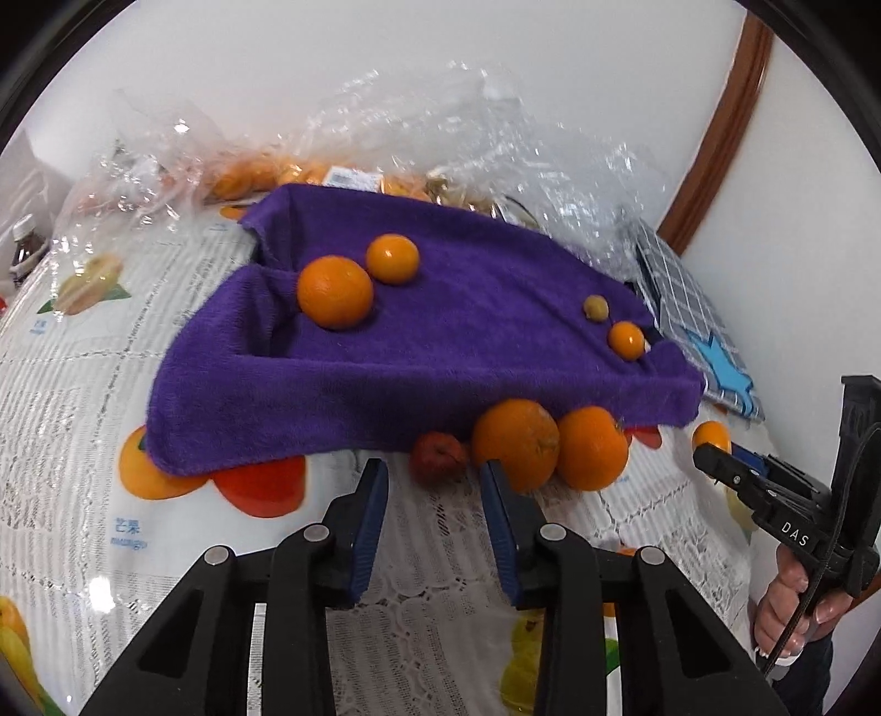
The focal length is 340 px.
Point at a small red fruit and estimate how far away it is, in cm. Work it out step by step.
Position in the image: (439, 458)
Edge pixels: (409, 465), (464, 449)
Size in the image = sqrt((464 - 409)^2 + (465 - 449)^2) = 57 px
Physical size ≈ 2.3 cm
Distance = focal length * physical size / size in the image = 340 * 2.3 / 57 = 13.7 cm
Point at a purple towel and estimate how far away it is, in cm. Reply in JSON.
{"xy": [490, 324], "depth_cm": 22.6}
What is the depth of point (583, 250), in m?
0.321
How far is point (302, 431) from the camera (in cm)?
12.1
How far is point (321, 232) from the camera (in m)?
0.232
